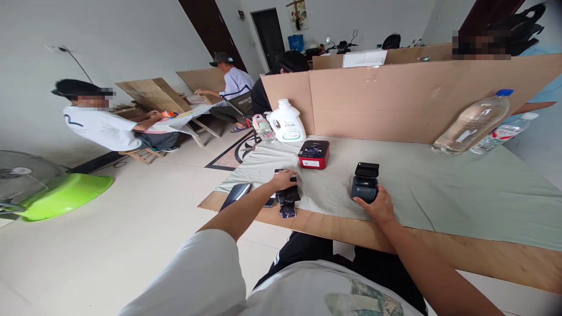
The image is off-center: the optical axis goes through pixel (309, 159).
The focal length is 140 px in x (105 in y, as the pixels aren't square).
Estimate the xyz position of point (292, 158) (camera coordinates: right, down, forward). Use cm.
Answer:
(-8.9, -1.0, 70.6)

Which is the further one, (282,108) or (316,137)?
(316,137)

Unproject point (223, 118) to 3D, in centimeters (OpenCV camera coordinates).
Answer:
(-114.7, -71.9, 182.2)

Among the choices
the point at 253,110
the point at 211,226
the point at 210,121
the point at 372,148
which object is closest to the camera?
the point at 211,226

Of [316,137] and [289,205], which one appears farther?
[316,137]

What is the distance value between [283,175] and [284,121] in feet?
1.315

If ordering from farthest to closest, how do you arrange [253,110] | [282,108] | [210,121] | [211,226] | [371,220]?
1. [210,121]
2. [253,110]
3. [282,108]
4. [371,220]
5. [211,226]

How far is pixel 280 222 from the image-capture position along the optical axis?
1.484ft

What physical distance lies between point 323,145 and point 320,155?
0.246ft

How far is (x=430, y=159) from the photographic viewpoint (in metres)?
0.619

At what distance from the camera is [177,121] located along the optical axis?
4.801 feet

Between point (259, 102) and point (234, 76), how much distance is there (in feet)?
2.330

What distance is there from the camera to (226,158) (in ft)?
5.212

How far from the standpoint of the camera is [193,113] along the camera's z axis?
62.43 inches

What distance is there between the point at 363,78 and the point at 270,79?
395mm

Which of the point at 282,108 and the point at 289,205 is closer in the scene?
the point at 289,205

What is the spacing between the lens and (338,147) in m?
0.749

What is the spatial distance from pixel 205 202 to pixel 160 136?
6.046 ft

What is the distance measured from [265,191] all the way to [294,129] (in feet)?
1.596

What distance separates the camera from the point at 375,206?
0.410m

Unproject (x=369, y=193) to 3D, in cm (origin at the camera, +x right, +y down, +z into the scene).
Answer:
(19.9, 14.5, 45.8)

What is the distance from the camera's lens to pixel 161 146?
73.30 inches

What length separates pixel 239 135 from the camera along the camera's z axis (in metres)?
2.060
